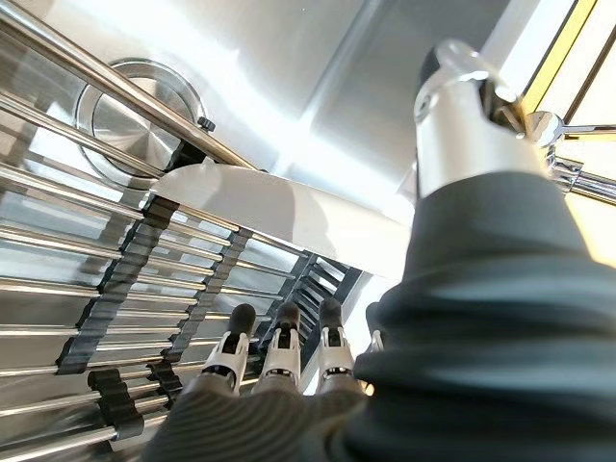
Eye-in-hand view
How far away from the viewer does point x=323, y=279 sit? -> 0.350 m.
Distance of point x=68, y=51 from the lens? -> 0.092 m.
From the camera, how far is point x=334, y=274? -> 0.346 m.
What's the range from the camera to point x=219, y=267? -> 0.264 m.
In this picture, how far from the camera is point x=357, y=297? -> 0.321 m.
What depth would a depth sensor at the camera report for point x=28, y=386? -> 0.192 m.
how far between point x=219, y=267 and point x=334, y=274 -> 0.138 m.
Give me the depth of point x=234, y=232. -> 0.257 m.
